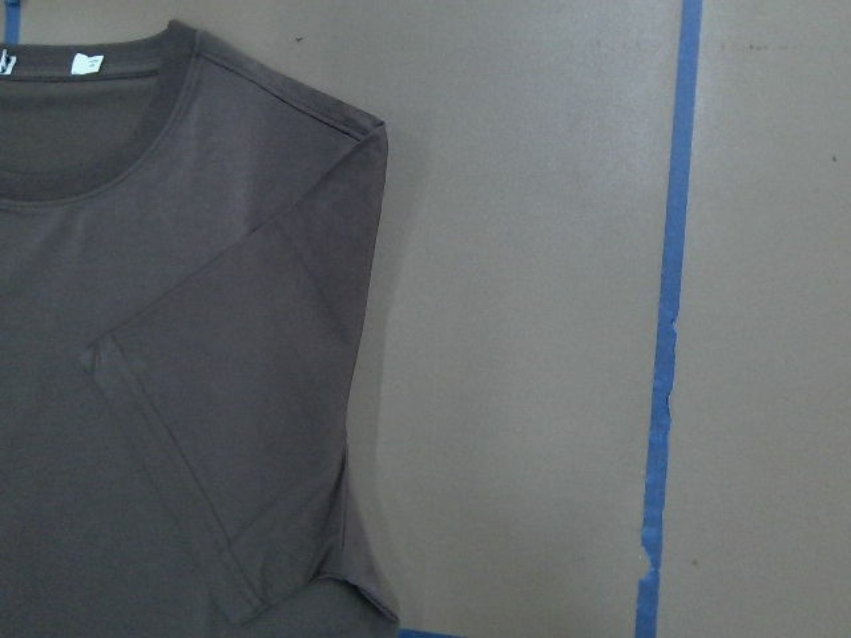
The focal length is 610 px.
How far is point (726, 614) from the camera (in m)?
0.302
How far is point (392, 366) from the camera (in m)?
0.334
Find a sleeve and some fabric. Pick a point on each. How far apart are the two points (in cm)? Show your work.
Sleeve: pixel (222, 379), depth ≈ 34.3 cm
Fabric: pixel (190, 193), depth ≈ 35.6 cm
Difference across the image ≈ 10.9 cm
Depth difference = 35.6 - 34.3 = 1.3 cm
Distance = √(difference across the image² + depth difference²) = √(10.9² + 1.3²) = 11.0 cm
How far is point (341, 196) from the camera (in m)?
0.344
